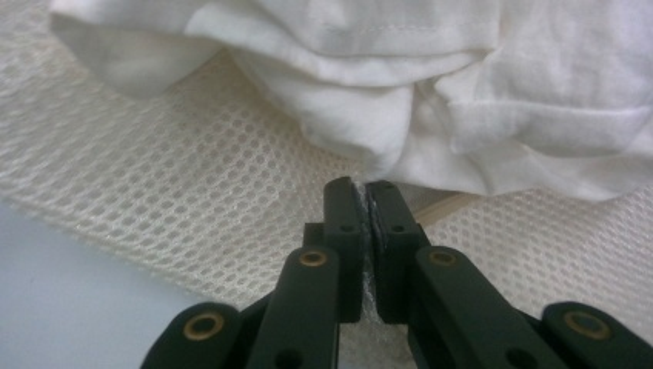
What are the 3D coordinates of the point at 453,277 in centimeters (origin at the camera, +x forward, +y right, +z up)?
(6.5, 2.5, -1.8)

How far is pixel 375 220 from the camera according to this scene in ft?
0.281

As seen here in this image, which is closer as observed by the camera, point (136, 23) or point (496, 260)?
point (136, 23)

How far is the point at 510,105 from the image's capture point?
88mm

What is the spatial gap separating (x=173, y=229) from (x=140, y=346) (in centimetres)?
3.8

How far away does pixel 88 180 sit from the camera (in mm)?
116

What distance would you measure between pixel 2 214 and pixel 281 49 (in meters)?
0.115

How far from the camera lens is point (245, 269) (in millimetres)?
102

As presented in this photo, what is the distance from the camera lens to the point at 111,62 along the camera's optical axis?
9.2 centimetres

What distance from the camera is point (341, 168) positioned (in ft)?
0.366

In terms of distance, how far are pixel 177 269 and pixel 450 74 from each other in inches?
4.25

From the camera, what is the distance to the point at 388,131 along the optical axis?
3.59 inches

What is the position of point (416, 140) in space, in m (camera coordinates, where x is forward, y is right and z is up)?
(0.097, 0.026, 0.013)

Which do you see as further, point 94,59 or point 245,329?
point 94,59

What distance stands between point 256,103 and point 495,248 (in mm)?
98

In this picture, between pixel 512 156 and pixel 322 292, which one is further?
pixel 512 156

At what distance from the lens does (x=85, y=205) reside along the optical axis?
114 mm
